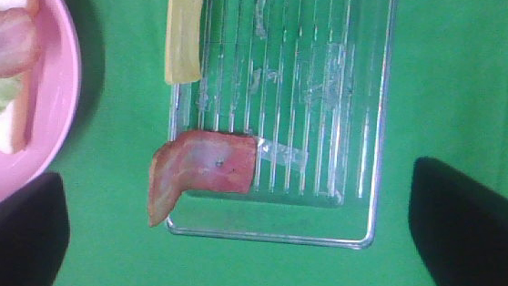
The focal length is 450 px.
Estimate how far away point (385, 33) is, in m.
0.33
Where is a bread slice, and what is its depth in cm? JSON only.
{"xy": [5, 136], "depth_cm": 30.7}
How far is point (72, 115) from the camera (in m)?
0.30
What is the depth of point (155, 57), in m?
0.33
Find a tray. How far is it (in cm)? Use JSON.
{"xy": [299, 17], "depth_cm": 32.7}
